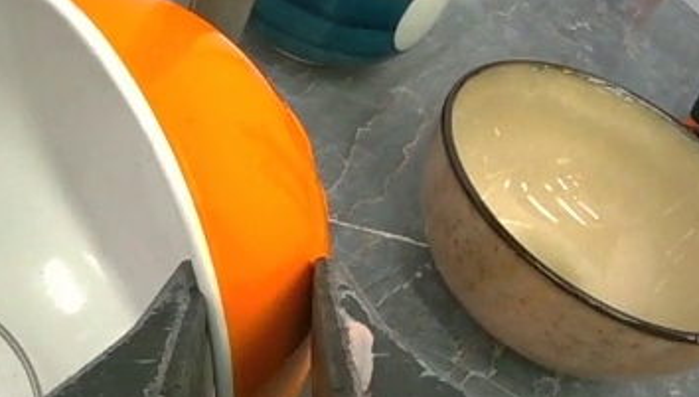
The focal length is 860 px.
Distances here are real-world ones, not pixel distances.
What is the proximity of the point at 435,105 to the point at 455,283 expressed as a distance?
5.69 inches

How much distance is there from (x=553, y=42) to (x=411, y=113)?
14.5 cm

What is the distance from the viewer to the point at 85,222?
0.625 ft

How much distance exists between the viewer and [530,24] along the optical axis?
51.0cm

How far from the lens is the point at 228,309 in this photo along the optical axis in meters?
0.120

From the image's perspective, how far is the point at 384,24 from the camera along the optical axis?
0.362 meters

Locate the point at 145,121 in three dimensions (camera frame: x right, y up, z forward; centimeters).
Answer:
(-2.9, 1.1, 11.9)

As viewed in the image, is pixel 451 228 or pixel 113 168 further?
pixel 451 228

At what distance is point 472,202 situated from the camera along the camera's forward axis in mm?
272

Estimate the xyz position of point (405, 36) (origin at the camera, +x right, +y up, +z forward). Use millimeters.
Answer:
(24, 71, 374)

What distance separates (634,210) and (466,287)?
100 mm

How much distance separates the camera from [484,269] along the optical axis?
0.277 metres

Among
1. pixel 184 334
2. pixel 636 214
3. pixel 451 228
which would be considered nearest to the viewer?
pixel 184 334

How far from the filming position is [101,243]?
190 mm

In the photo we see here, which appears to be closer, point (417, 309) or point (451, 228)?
point (451, 228)

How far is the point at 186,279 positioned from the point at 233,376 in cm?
1.6

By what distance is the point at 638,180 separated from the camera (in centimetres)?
35.2

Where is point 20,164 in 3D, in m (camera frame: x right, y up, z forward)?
(-0.075, 0.008, 0.189)

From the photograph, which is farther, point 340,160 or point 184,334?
point 340,160

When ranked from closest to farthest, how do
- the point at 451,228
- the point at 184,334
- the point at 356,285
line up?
1. the point at 184,334
2. the point at 451,228
3. the point at 356,285

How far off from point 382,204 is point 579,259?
0.265 ft

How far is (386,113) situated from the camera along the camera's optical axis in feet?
1.307
